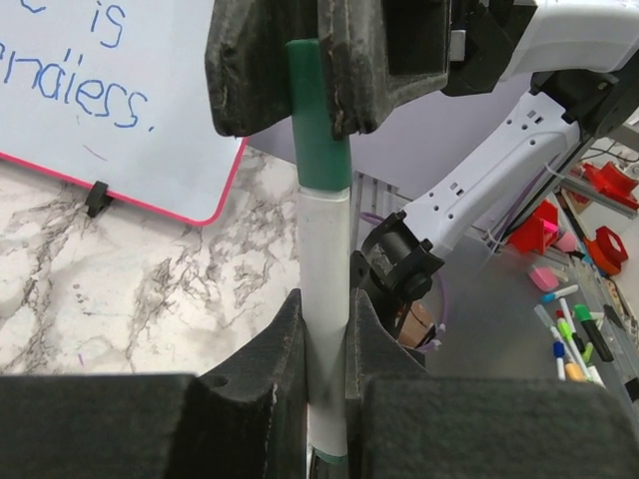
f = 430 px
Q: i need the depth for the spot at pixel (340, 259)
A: Maybe 10.7 centimeters.
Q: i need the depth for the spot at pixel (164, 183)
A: Maybe 52.9 centimeters.
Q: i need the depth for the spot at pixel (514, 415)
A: Maybe 3.1 centimeters.
